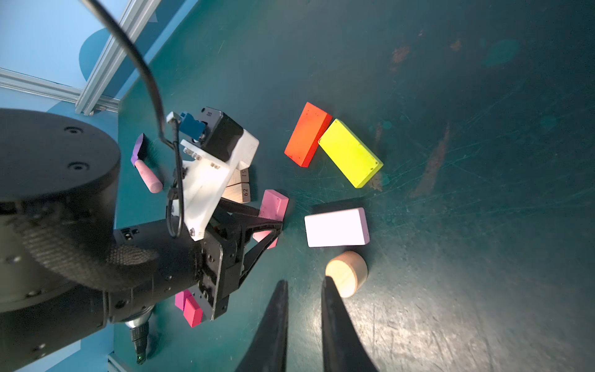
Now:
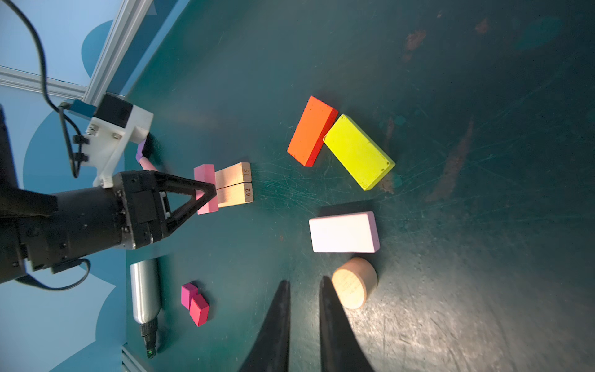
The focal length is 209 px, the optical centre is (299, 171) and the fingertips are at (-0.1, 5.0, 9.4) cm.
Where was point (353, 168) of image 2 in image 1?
[346, 168]
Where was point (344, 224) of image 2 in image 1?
[337, 220]
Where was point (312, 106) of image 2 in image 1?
[308, 111]
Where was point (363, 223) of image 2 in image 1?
[354, 218]
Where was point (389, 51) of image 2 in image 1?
[377, 63]
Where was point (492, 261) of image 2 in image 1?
[467, 249]
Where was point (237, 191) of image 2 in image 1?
[234, 192]
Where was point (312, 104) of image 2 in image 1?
[308, 109]
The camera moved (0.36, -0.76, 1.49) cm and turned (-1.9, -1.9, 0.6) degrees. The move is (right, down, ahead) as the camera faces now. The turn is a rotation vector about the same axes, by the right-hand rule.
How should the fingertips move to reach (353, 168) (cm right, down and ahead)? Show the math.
Same point in image 1: (346, 168)
Lens distortion: small
Corrected for the turn = (346, 168) rotated by (1.9, 1.9, -0.6) degrees = (353, 160)
Disparity in y = 160 - 168 = -8 px, too small to triangulate
Depth by eye ~ 17.9 cm
Right of the camera = (x - centre x) * depth / focal length = (353 - 299) * 17.9 / 209 = 4.6 cm
Down from the camera = (y - centre y) * depth / focal length = (168 - 171) * 17.9 / 209 = -0.3 cm
From the fingertips = (right, down, depth) - fingertips = (4.6, -0.3, 17.9) - (-0.1, 5.0, 9.4) = (4.7, -5.3, 8.5) cm
Is that point where the fingertips would close? no
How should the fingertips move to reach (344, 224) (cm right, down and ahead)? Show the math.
Same point in image 1: (337, 220)
Lens distortion: small, but non-square pixels can throw off triangulation
Depth by eye ~ 18.1 cm
Right of the camera ~ 3.9 cm
Down from the camera ~ 4.4 cm
From the fingertips = (right, down, depth) - fingertips = (3.9, 4.4, 18.1) - (-0.1, 5.0, 9.4) = (4.0, -0.6, 8.7) cm
Is that point where the fingertips would close? no
